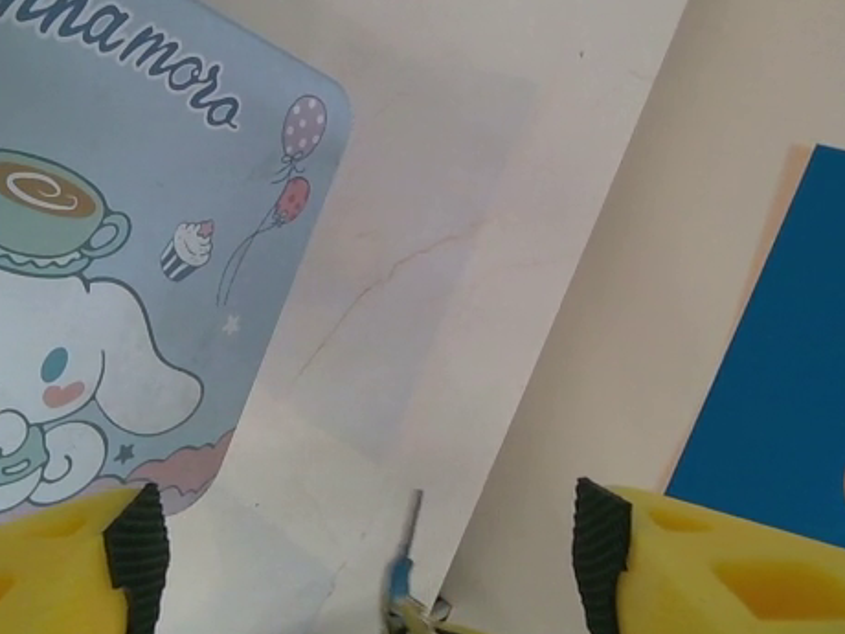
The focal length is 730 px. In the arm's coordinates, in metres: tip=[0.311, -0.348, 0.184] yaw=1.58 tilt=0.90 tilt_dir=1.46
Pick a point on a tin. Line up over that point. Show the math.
Tin: pixel (43, 181)
Spot straight below the gripper: (13, 290)
Offset right in the image ≈ 0.011 m
Offset up in the image ≈ 0.019 m
Image right, in the arm's axes = (cos(yaw), sin(yaw)) = (cos(1.58), sin(1.58)) = (-0.009, 1.000)
Image up, in the arm's axes = (-sin(yaw), cos(yaw)) = (-1.000, -0.009)
Move = offset right · image right + offset up · image up = 0.011 · (-0.009, 1.000) + 0.019 · (-1.000, -0.009) = (-0.019, 0.011) m
Target = tip + move = (0.311, -0.348) + (-0.019, 0.011) = (0.292, -0.337) m
Length of the move = √((-0.019)² + 0.011²) = 0.022 m
Lined up to begin with (within 0.02 m)? 0.022 ≥ 0.02, so no
